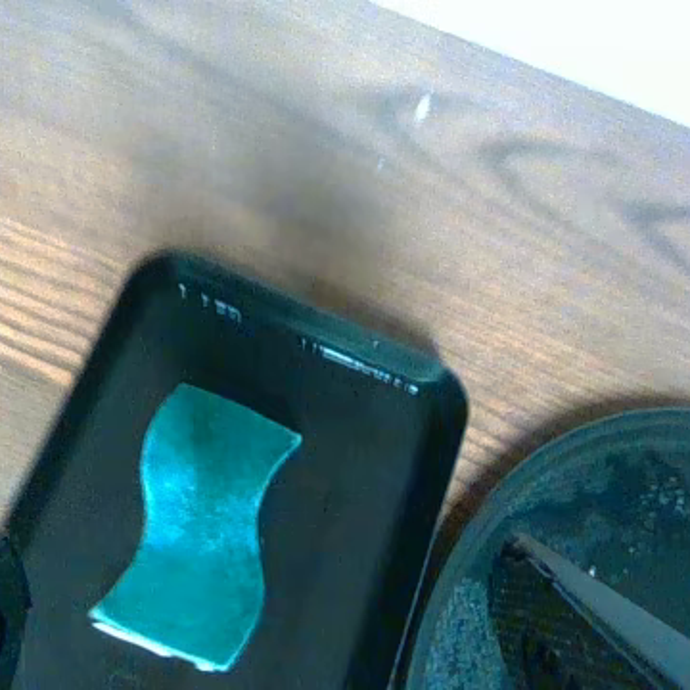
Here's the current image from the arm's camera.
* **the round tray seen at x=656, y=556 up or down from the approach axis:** Down
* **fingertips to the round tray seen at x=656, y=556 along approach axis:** 19 centimeters
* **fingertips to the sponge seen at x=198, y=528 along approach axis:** 15 centimeters
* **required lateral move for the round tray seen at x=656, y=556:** Right
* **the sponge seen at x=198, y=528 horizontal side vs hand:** Left
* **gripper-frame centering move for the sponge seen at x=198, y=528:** Left 3 centimeters; down 13 centimeters
